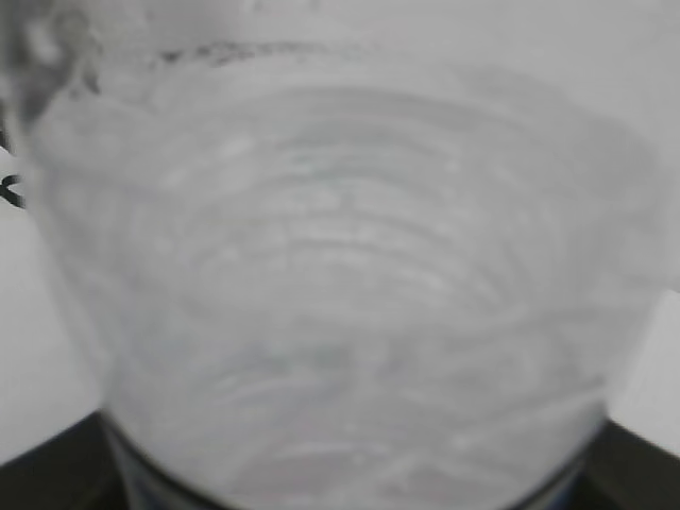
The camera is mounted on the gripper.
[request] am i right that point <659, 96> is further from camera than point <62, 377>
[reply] yep
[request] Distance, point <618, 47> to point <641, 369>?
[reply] 0.228 m
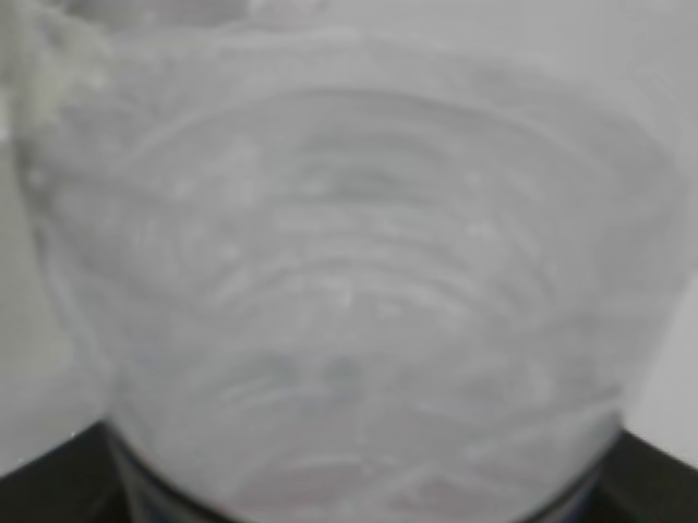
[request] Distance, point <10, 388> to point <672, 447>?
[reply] 0.346 m
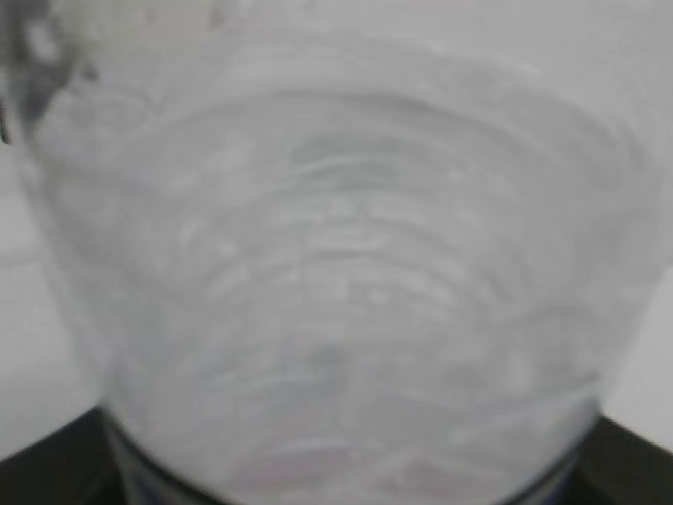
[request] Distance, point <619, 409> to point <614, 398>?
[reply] 0.007 m
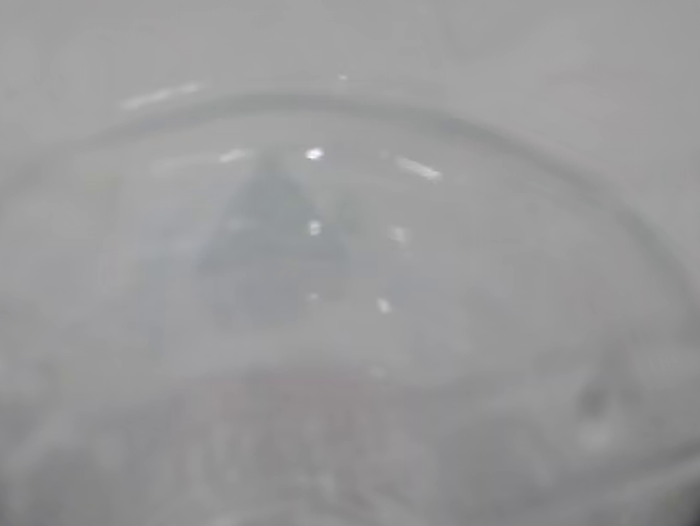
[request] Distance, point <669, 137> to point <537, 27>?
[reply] 0.092 m
